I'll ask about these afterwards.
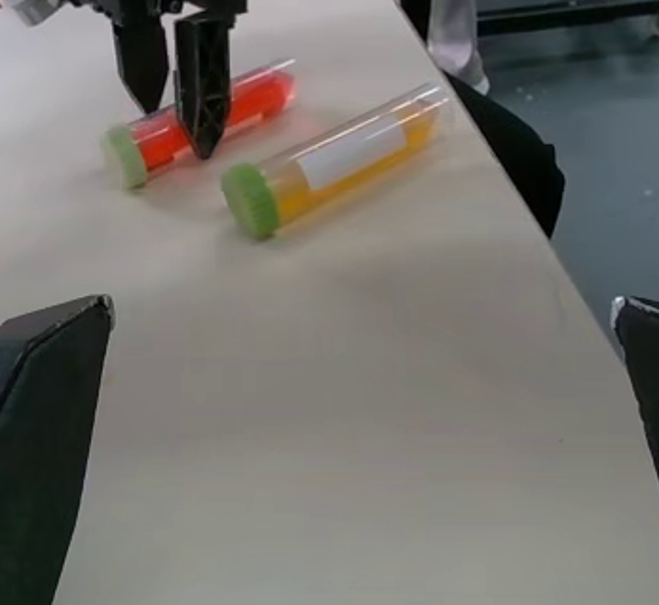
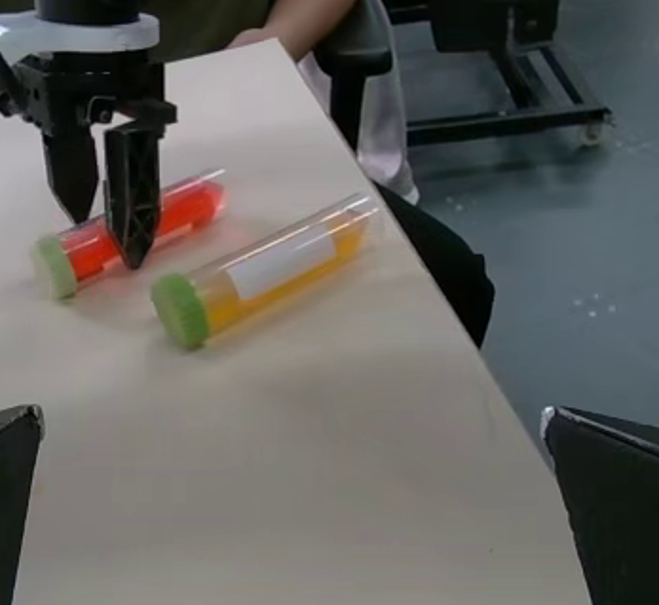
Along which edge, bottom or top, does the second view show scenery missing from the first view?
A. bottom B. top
B
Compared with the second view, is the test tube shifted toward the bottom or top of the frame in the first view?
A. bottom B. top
B
